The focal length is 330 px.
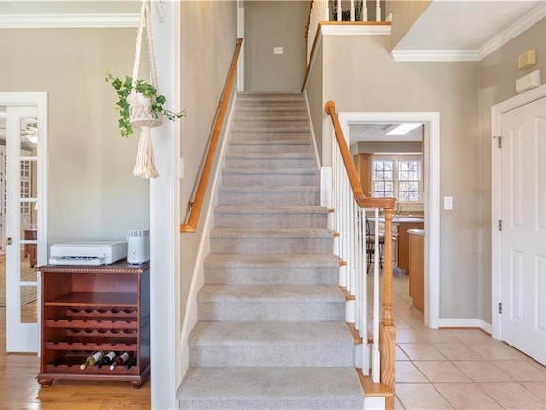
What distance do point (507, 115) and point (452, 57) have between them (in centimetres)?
80

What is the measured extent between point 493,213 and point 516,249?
0.40 meters

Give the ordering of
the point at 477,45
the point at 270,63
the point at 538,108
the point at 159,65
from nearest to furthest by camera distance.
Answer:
the point at 159,65, the point at 538,108, the point at 477,45, the point at 270,63

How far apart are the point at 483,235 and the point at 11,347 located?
447cm

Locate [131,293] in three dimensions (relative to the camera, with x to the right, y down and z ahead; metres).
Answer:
(-1.10, 0.68, 2.53)

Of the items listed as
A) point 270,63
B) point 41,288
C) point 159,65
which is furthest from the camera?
point 270,63

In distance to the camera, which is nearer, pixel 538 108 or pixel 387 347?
pixel 387 347

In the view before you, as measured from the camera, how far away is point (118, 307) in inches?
90.3

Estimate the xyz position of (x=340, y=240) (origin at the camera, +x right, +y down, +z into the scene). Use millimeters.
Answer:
(538, 280, 2623)

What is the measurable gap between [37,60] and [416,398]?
3916mm

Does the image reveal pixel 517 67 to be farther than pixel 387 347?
Yes

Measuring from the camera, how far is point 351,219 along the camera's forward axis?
7.59ft

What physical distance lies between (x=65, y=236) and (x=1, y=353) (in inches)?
45.6

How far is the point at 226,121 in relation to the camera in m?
3.83

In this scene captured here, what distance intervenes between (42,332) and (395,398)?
7.90ft

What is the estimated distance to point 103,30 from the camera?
109 inches

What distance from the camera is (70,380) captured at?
2.32m

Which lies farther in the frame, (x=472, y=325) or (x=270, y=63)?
(x=270, y=63)

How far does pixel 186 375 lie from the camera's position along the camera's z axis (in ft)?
6.35

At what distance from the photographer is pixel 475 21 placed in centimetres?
272

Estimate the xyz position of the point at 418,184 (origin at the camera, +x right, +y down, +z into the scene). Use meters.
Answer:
(3.70, -0.52, 8.41)

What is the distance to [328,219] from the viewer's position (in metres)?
3.04

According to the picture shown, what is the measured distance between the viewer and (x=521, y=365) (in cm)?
258
